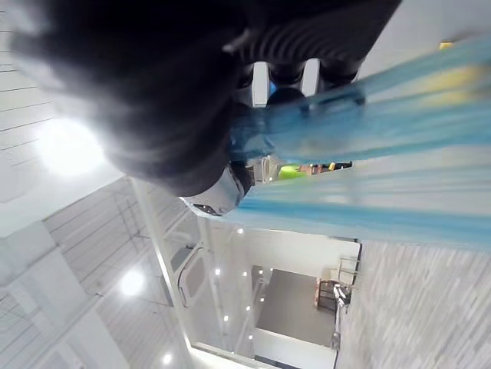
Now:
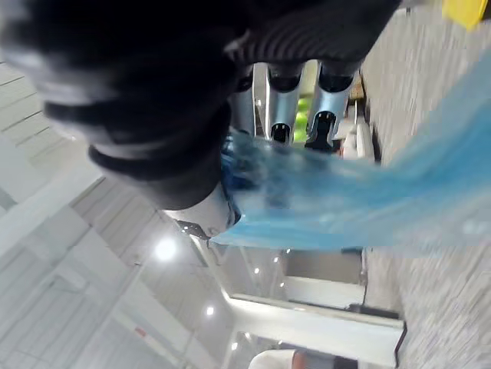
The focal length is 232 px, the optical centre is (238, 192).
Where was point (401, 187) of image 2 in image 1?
moved
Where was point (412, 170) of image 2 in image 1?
moved
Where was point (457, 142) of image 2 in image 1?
moved
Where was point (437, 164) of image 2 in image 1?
moved
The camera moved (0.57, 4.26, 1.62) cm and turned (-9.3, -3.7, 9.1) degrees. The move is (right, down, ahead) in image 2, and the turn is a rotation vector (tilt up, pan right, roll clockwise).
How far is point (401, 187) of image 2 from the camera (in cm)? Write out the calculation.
In image 1: it moved, so can't triangulate
Depth by eye ~ 8.8 cm
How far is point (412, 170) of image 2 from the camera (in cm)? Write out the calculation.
In image 1: it moved, so can't triangulate
Depth by eye ~ 8.9 cm
